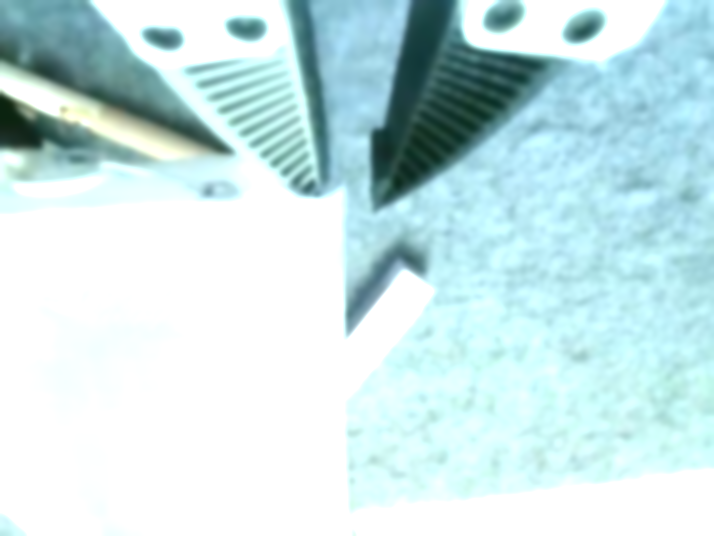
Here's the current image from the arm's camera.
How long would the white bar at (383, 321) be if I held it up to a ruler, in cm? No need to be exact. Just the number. 5
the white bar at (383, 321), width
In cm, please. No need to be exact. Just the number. 2
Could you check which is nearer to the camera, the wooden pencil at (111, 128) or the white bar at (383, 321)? wooden pencil
